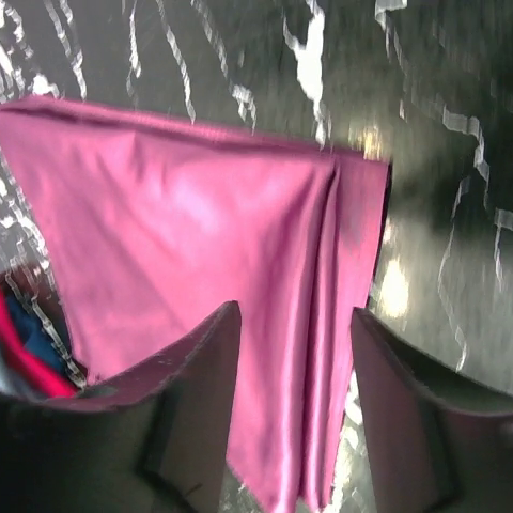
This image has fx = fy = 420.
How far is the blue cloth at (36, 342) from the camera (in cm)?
42.5
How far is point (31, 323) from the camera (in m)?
0.41
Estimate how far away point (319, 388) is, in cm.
22.6
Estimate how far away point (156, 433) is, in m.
0.07
